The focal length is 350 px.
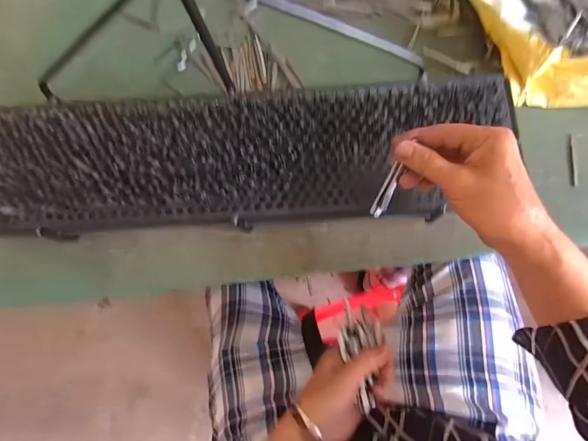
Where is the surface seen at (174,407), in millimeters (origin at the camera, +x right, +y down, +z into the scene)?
(-335, 532, 1022)

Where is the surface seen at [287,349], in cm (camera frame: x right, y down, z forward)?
(-0.8, 17.6, 47.4)

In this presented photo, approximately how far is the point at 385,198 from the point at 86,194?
1.005ft

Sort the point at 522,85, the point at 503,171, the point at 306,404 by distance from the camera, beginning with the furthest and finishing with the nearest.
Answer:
the point at 522,85 → the point at 306,404 → the point at 503,171

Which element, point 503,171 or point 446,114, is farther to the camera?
point 446,114

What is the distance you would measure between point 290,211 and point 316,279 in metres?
0.668

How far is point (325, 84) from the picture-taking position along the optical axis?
0.464 meters

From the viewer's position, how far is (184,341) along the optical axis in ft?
3.377

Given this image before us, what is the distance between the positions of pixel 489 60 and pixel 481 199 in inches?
11.98

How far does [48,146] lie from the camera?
1.293 feet

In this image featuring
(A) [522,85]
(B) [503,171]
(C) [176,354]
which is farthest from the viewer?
(C) [176,354]

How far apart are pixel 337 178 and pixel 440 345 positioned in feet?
0.805

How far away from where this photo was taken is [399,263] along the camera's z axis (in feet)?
1.331

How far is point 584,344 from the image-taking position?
0.769ft

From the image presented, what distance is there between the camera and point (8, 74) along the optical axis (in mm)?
513

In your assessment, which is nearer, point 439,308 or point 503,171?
point 503,171

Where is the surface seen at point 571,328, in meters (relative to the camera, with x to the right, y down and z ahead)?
(0.205, 0.079, 0.239)

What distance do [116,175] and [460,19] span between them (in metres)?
0.471

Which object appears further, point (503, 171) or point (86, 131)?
point (86, 131)

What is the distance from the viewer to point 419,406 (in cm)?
38.4

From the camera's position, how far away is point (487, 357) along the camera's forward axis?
399 millimetres

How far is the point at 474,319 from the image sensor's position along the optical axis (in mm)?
419

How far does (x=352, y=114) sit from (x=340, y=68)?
0.132 metres
